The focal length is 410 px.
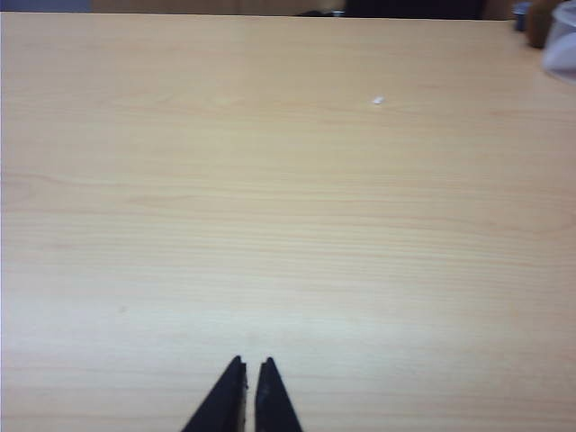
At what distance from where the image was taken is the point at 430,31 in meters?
0.735

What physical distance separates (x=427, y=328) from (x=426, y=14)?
104.8 centimetres

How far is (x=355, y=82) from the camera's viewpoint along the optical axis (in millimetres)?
547

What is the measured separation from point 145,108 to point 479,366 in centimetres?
42.9

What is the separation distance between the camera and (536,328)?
24.3 centimetres

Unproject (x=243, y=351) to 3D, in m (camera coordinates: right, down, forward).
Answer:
(-0.028, 0.077, 0.231)

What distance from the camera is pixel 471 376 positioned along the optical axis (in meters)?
0.219

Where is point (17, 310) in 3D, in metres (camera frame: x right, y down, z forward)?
(-0.169, 0.059, 0.252)

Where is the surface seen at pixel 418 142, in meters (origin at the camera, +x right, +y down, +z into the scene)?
(0.128, -0.074, 0.420)

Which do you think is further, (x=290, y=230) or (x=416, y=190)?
(x=416, y=190)

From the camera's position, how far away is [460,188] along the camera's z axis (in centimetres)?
35.6

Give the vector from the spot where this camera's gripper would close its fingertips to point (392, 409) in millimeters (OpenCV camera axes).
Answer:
(59, 60, 109)

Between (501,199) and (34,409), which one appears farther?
(501,199)

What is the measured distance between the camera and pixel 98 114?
467 millimetres

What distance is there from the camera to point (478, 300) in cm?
26.0

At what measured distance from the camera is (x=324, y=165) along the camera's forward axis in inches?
15.13

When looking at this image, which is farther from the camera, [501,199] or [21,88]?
[21,88]

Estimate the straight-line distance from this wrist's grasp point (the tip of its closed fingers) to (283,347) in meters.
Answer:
0.142

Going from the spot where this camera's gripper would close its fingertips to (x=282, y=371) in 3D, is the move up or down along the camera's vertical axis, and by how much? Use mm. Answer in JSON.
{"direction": "down", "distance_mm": 47}

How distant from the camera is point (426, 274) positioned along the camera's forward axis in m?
0.277

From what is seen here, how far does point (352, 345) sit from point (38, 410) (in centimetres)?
16.5

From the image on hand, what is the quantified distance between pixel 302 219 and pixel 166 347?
0.457 feet

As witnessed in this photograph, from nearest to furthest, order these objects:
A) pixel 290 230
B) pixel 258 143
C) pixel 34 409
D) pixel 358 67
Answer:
pixel 34 409
pixel 290 230
pixel 258 143
pixel 358 67

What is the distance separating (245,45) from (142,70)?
0.178 metres

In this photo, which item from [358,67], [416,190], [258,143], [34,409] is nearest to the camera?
[34,409]

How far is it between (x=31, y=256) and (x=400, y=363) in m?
0.256

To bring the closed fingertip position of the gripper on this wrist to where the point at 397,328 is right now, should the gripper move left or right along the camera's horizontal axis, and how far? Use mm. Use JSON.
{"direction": "right", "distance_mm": 70}
